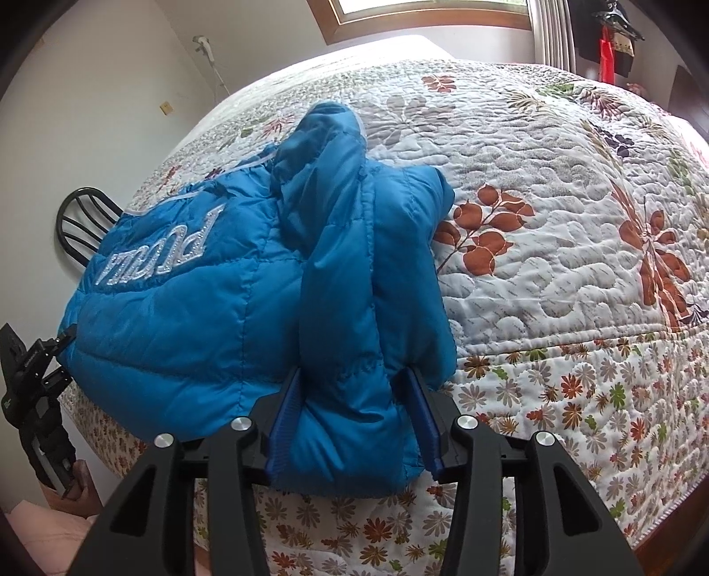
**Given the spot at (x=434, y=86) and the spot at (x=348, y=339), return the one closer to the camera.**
spot at (x=348, y=339)

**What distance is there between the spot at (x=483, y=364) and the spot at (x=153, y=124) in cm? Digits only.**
193.5

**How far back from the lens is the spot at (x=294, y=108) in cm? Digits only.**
40.6

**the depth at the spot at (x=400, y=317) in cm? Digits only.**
11.1

